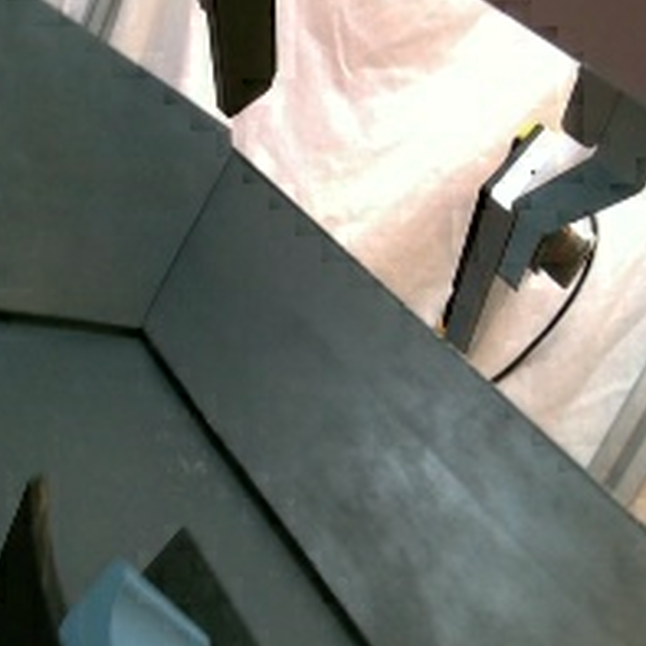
Between the spot at (627, 60) and the spot at (444, 250), the greater distance from the camera belongs to the spot at (444, 250).
The z-distance from the camera to the spot at (408, 555) is 0.38 meters.
Given the spot at (257, 67) and the spot at (181, 283), the farther one from the lens is the spot at (181, 283).
Looking through the camera, the spot at (293, 319) is about 0.49 meters away.
The spot at (244, 221) sits 0.55 meters from the camera.
